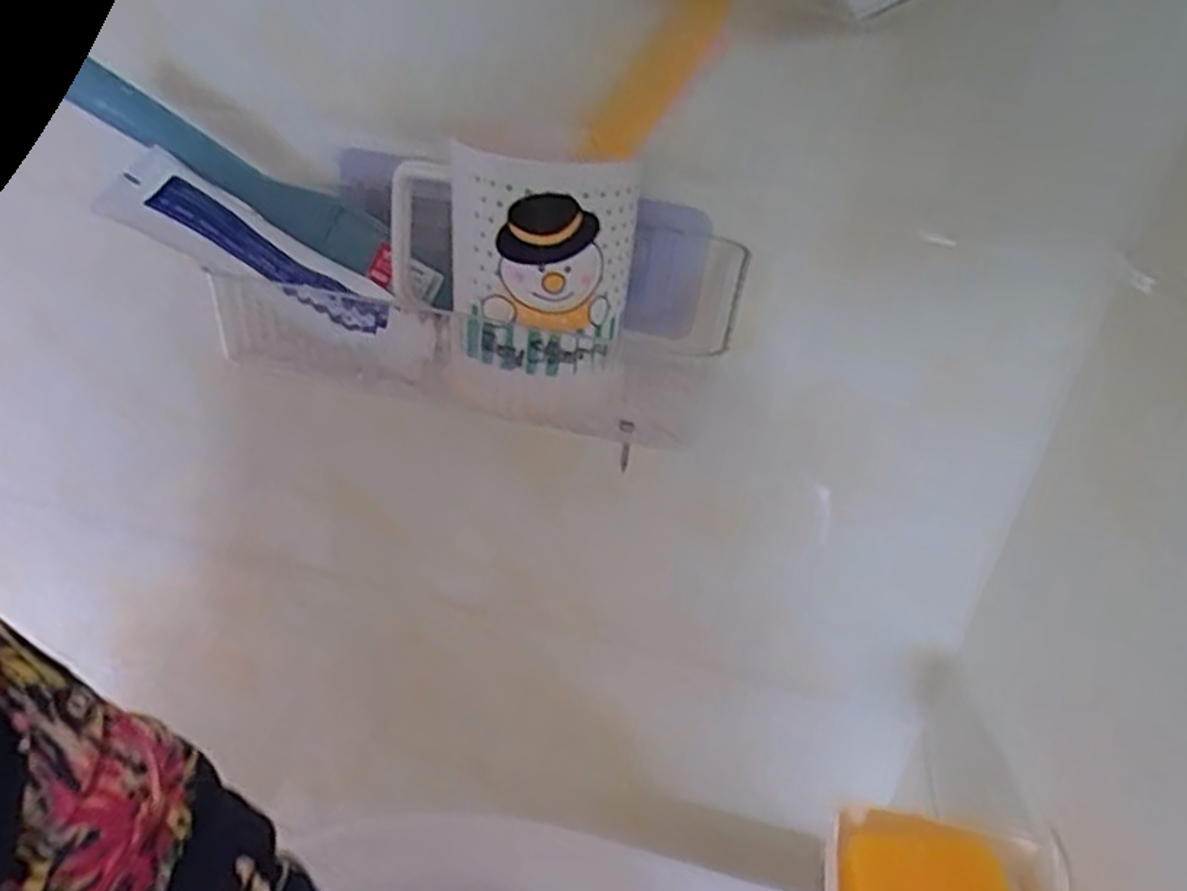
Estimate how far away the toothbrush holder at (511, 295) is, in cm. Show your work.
Edges: (211, 277), (700, 386)
True size ~ 23.8 cm
Size in pixels = sqrt((700 - 211)**2 + (386 - 277)**2) = 501 px
Focal length ~ 820 px
Distance from the camera = focal length * true size / size in pixels = 820 * 23.8 / 501 = 39.0 cm
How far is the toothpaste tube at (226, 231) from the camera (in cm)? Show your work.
Edges: (118, 175), (390, 317)
True size ~ 14.3 cm
Size in pixels = sqrt((390 - 118)**2 + (317 - 175)**2) = 307 px
Distance from the camera = focal length * true size / size in pixels = 820 * 14.3 / 307 = 38.2 cm
